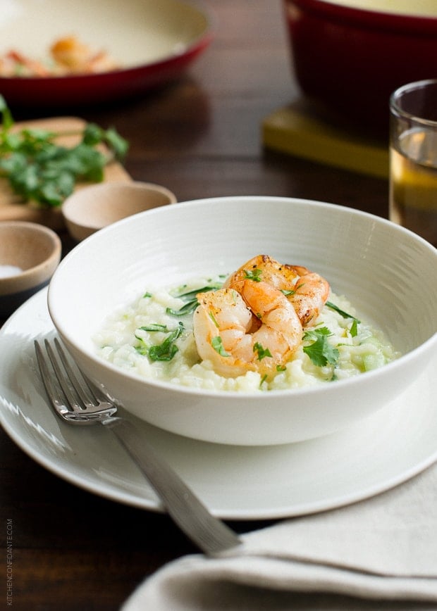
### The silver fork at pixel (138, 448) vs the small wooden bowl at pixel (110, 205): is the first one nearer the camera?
Yes

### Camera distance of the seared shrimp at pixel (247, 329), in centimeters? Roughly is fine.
59 cm

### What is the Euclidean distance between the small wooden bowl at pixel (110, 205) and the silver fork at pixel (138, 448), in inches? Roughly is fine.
12 in

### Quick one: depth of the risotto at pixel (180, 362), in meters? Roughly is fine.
0.57 m

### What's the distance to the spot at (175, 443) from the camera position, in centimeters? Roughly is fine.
55 cm

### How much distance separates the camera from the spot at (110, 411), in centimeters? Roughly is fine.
57 cm

